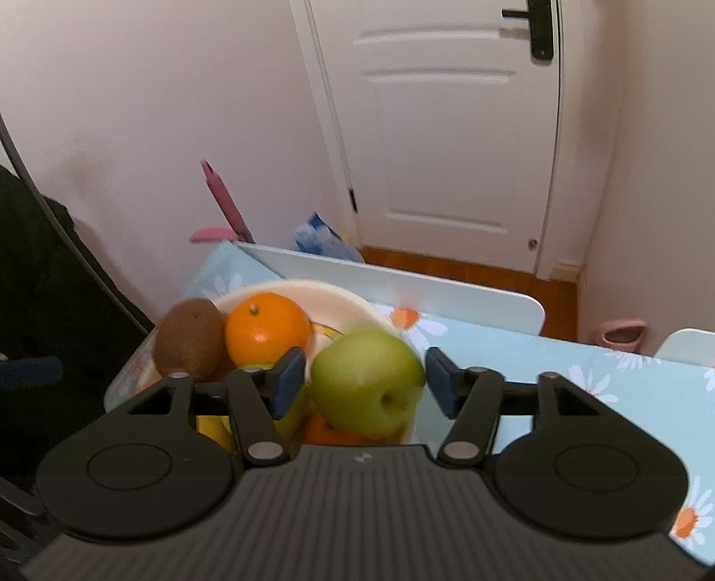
Q: Depth estimate for the spot at (431,336), please. Answer in mm. Number only.
A: 235
Q: Give me the depth of the spot at (181,56). Answer in mm. Number only.
A: 574
Q: Would you say the spot at (529,388) is behind the spot at (569,486), depth-wise, from the camera's view?
A: Yes.
Q: Range to the spot at (380,285)? Answer in mm. Number only.
A: 248
Q: Depth ordering question: the spot at (371,13) in front of the spot at (347,142) relative to the camera?
A: Yes.
